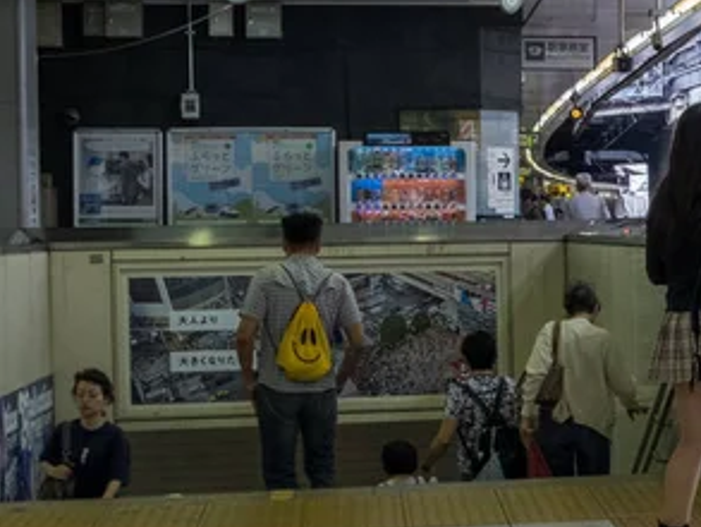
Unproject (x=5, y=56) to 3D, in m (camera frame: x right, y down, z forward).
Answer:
(-2.59, -1.57, 8.66)

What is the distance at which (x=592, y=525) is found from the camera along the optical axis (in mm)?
3918

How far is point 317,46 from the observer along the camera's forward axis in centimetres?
1028

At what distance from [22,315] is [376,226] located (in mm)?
2389

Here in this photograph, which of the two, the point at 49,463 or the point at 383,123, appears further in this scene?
the point at 383,123

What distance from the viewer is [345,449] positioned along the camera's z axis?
305 inches

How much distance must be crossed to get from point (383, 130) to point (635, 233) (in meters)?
4.56

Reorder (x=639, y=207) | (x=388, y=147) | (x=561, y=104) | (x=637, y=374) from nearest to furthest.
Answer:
(x=637, y=374)
(x=388, y=147)
(x=561, y=104)
(x=639, y=207)

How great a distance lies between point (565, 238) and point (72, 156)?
185 inches

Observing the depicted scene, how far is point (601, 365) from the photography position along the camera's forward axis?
5191 mm

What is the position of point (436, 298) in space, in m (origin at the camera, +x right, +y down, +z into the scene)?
(0.60, 0.24, 7.78)

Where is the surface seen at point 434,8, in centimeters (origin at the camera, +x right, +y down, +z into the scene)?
(77, -235, 1026)

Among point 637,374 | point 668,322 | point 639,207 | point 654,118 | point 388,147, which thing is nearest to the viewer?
point 668,322

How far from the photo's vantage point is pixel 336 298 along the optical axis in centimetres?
532

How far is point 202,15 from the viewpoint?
1025 centimetres

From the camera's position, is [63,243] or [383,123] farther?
[383,123]

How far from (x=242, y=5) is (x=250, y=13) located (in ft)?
0.37

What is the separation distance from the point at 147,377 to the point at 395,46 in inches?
164

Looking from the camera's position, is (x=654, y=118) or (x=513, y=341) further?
(x=654, y=118)

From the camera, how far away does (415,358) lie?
779 centimetres

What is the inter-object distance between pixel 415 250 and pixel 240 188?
9.07 ft

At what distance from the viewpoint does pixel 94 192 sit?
33.2ft

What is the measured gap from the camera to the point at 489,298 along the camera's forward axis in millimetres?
7827
